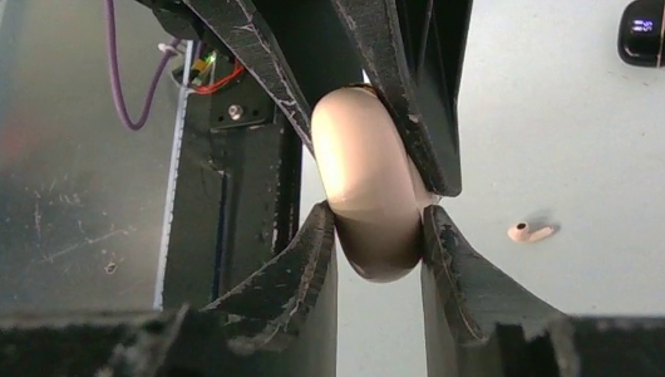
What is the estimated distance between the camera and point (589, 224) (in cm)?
37.3

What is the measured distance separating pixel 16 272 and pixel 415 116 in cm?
62.0

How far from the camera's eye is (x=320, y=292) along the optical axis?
91 mm

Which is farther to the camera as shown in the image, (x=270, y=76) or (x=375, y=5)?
(x=270, y=76)

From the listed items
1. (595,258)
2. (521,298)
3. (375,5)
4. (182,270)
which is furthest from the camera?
(182,270)

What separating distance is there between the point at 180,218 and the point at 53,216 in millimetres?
181

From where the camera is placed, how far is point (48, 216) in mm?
629

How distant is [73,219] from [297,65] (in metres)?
0.536

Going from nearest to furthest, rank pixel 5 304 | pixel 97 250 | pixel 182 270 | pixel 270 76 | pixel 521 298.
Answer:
pixel 521 298, pixel 270 76, pixel 182 270, pixel 97 250, pixel 5 304

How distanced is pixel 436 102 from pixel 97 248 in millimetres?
517

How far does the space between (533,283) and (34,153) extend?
0.583m

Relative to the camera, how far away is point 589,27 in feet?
1.325

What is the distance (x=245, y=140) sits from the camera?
527 mm

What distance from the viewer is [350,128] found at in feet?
0.445

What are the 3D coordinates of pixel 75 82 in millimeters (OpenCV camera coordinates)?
(-305, -128, 670)

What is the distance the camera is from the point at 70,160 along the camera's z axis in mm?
637

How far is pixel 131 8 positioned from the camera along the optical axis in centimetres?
65.7

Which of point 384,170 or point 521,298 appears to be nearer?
point 521,298

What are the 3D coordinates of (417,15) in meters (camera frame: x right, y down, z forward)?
(0.022, -0.046, 0.139)

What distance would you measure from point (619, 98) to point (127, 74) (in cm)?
51.5

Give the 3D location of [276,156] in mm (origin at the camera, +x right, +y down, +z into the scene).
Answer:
(-50, -30, 508)

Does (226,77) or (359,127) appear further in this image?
(226,77)

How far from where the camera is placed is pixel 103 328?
3.7 cm
